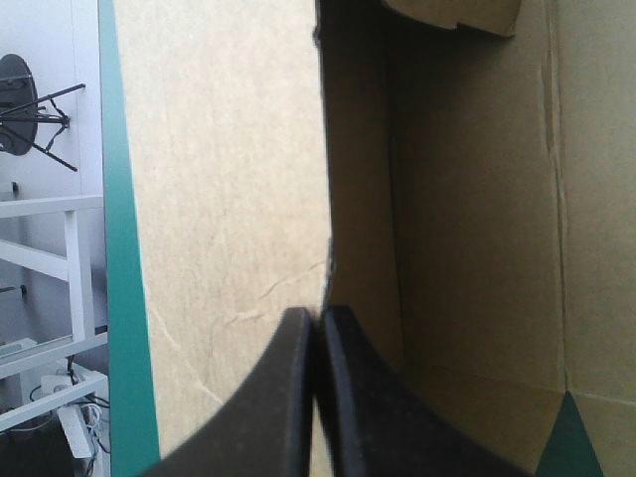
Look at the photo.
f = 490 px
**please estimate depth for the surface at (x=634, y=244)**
About 22.9cm from the camera.

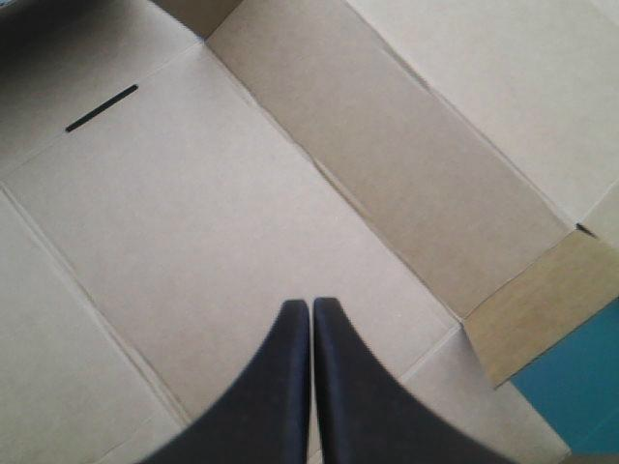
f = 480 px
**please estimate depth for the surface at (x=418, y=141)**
About 35.1cm from the camera.

